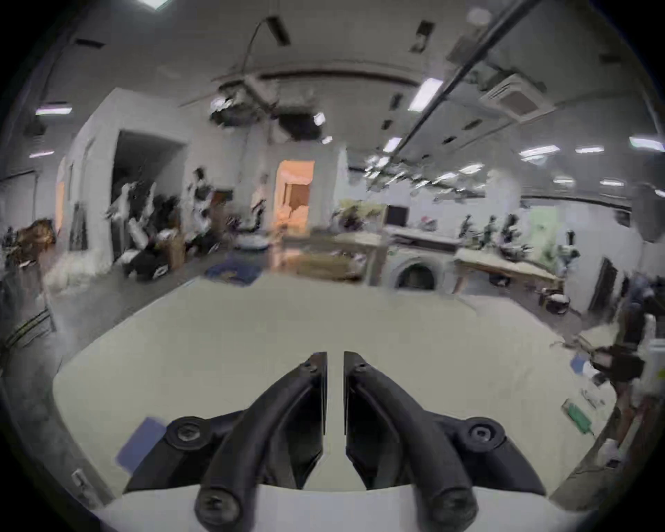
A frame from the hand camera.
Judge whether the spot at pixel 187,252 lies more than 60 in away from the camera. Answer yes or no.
Yes.
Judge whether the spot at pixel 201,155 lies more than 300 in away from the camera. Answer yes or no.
No.
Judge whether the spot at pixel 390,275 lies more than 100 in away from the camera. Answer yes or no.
No.
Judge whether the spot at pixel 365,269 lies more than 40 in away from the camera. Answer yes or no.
Yes.
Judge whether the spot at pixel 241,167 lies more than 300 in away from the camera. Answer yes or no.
No.
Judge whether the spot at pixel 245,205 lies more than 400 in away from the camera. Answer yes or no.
No.
